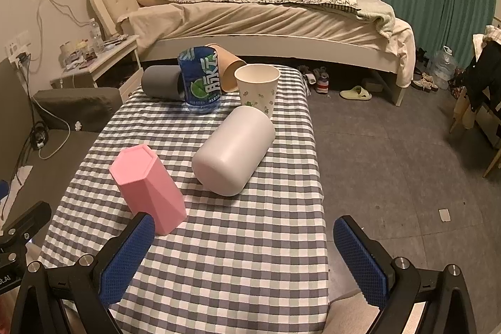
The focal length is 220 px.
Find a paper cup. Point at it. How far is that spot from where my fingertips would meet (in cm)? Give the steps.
Where the fingertips would meet: pixel (246, 212), depth: about 12.9 cm
Paper cup: pixel (254, 84), depth: about 31.1 cm
Ahead = object depth - fingertip depth = 31.1 - 12.9 = 18.2 cm
Right of the fingertips: about 1.3 cm
Down from the fingertips: about -13.6 cm
Distance = sqrt(ahead^2 + right^2 + down^2) = sqrt(18.2^2 + 1.3^2 + (-13.6)^2) = 22.8 cm
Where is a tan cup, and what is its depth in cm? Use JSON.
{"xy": [228, 62], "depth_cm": 38.9}
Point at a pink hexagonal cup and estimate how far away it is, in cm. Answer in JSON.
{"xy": [148, 188], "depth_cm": 18.6}
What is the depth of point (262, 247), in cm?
22.3
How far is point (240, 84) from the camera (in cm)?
32.3
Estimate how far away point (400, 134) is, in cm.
109.3
